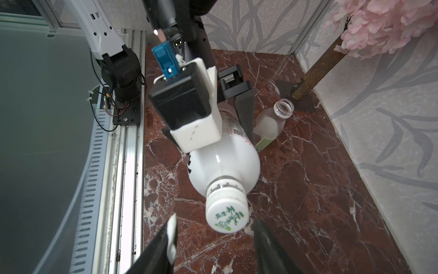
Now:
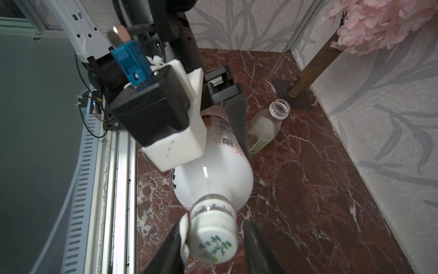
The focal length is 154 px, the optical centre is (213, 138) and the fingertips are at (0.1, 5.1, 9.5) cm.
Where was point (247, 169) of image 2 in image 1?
[255, 157]
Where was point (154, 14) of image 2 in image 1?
[179, 18]
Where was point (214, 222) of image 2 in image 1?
[229, 195]
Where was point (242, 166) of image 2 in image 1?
[250, 153]
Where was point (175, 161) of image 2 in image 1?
[197, 143]
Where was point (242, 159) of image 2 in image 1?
[251, 148]
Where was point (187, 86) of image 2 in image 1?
[207, 81]
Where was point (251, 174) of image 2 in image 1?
[259, 162]
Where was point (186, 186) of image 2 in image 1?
[201, 170]
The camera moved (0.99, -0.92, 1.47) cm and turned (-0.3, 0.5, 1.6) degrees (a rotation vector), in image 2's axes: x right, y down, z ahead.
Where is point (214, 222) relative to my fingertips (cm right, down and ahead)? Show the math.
In image 1: (229, 195)
Lens distortion: small
With the camera's turn undone = (229, 195) rotated by (0.3, -0.5, -1.6) degrees = (229, 194)
Disparity in y = 194 - 222 = -28 px
Pixels from centre = 194 - 138 = 56 px
Depth = (focal length * move down - pixels from centre * move ahead) / disparity = (154 * (-0.92) - 56 * 1.47) / (-28) = (-141.68 - 82.32) / (-28) = -224 / (-28) = 8.0 cm
Right of the camera ~ 0.1 cm
Down from the camera ~ 4.1 cm
From the fingertips = (right, down, depth) - fingertips = (0.1, 4.1, 8.0) - (0.1, 5.1, 9.5) = (0.0, -1.0, -1.5) cm
Between the fingers? maybe
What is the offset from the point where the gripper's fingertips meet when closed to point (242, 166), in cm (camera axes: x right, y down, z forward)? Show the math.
In image 1: (250, 153)
Lens distortion: small, but non-square pixels can throw off triangulation
Depth ~ 12.8 cm
Right of the camera = (x - centre x) * depth / focal length = (242 - 213) * 12.8 / 154 = 2.4 cm
Down from the camera = (y - centre y) * depth / focal length = (166 - 138) * 12.8 / 154 = 2.3 cm
From the fingertips = (right, down, depth) - fingertips = (2.4, 2.3, 12.8) - (0.1, 5.1, 9.5) = (2.3, -2.8, 3.3) cm
Between the fingers? no
